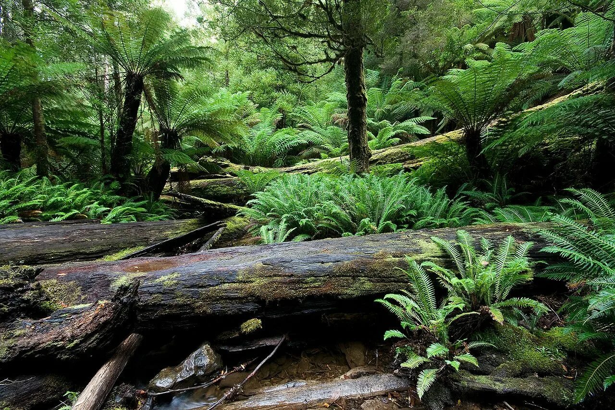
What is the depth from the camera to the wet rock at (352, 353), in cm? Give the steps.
Edge pixels: (339, 348), (365, 348)
Actual size across the line of sight ~ 17.9 cm
Size in the image = 365 - 339 = 26 px
Focal length ~ 260 px
Depth = focal length * actual size / size in the image = 260 * 17.9 / 26 = 179.0 cm
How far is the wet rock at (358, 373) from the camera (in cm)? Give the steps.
Edge pixels: (339, 377), (375, 368)
Actual size across the line of sight ~ 23.2 cm
Size in the image = sqrt((375 - 339)**2 + (377 - 368)**2) = 37 px
Depth = focal length * actual size / size in the image = 260 * 23.2 / 37 = 163.0 cm
